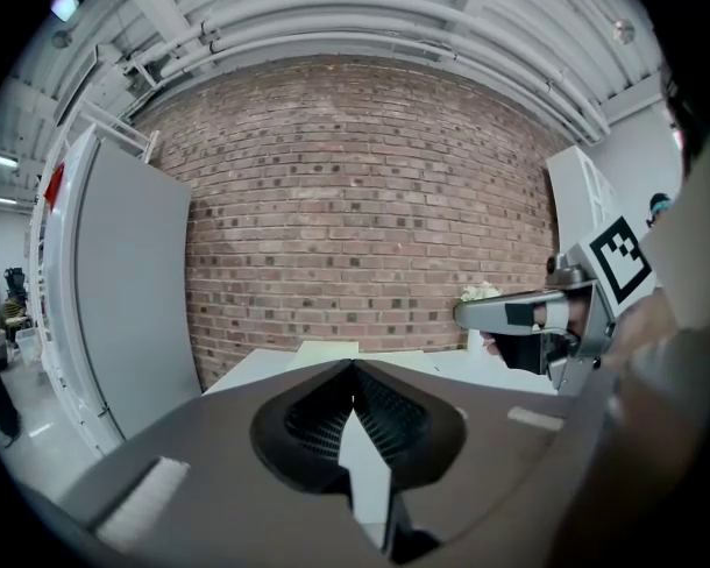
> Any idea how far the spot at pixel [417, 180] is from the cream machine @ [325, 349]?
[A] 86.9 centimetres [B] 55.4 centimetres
[A]
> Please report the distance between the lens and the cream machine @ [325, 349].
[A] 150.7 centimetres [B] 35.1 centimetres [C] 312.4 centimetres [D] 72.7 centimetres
[D]
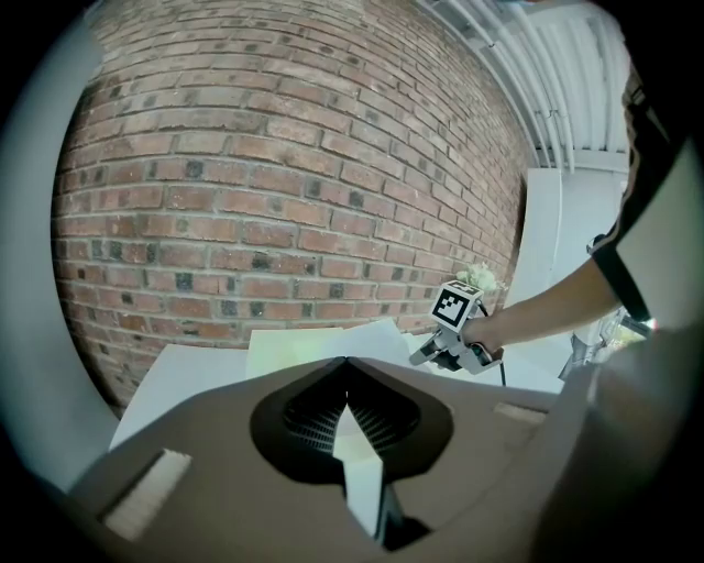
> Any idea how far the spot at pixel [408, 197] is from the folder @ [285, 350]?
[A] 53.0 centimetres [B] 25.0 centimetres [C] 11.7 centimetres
[A]
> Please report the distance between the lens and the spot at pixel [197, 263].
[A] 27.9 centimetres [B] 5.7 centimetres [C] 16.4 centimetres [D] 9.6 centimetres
[A]
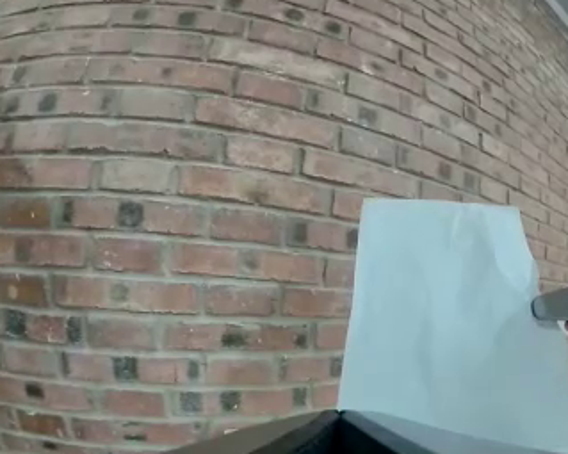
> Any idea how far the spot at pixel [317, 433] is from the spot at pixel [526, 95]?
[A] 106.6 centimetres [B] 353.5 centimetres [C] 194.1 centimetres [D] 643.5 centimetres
[A]
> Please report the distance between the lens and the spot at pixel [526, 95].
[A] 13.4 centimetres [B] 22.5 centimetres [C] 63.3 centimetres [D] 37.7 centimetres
[C]
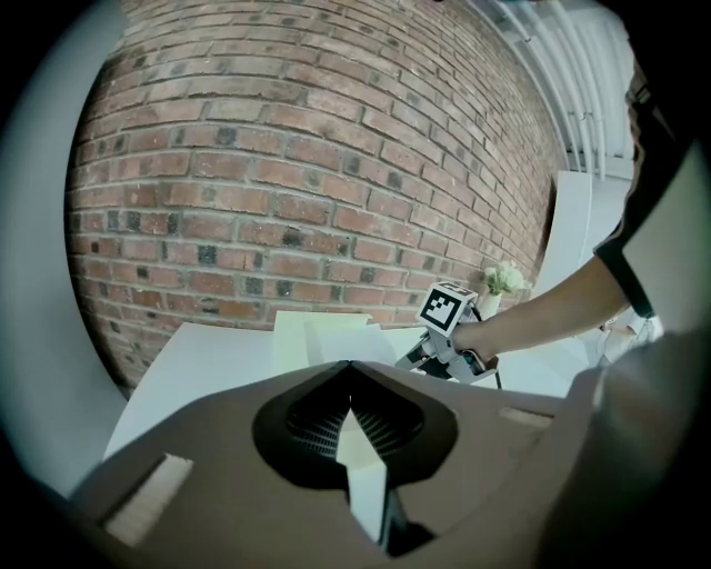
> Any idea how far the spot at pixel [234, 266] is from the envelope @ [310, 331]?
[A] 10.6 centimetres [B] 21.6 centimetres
[B]
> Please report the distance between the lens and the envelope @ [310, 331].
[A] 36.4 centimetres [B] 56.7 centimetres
[A]
